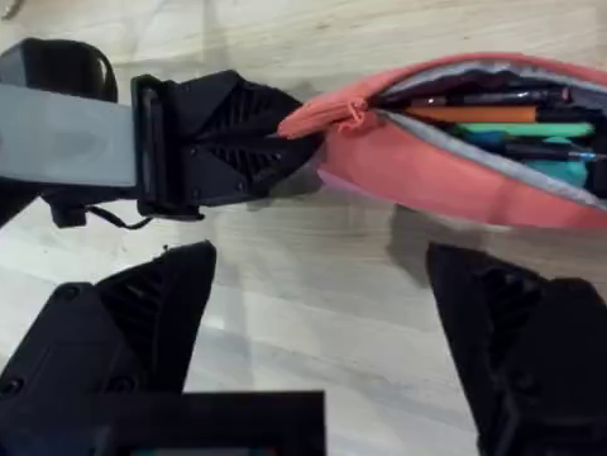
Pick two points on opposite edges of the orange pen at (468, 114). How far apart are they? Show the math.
Actual span ≈ 7.4 cm
Edges: (410, 114), (535, 114)
Span in pixels = 535 − 410 = 125 px
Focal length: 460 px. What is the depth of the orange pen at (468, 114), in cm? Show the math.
Depth = focal length × actual span ÷ span in pixels = 460 × 7.4 ÷ 125 = 27.2 cm
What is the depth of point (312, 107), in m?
0.285
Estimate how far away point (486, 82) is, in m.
0.264
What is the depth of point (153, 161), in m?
0.319
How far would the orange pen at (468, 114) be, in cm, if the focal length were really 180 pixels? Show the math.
Depth = focal length × actual span ÷ span in pixels = 180 × 7.4 ÷ 125 = 10.7 cm
